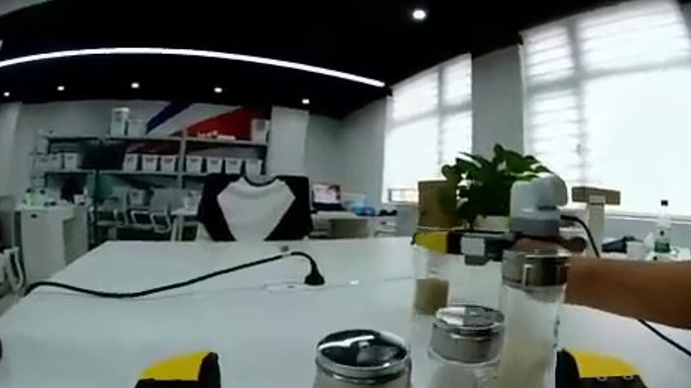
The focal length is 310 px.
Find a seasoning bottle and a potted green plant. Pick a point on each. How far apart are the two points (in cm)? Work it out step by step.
Seasoning bottle: pixel (361, 366), depth ≈ 11.6 cm
Potted green plant: pixel (481, 182), depth ≈ 97.1 cm
Difference across the image ≈ 34.7 cm
Depth difference = 97.1 − 11.6 = 85.5 cm
Distance = √(difference across the image² + depth difference²) = √(34.7² + 85.5²) = 92.3 cm
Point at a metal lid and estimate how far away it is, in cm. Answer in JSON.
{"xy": [467, 332], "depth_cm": 16.4}
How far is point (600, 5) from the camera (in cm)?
174.6
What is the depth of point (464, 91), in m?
3.181
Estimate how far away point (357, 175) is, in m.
5.063
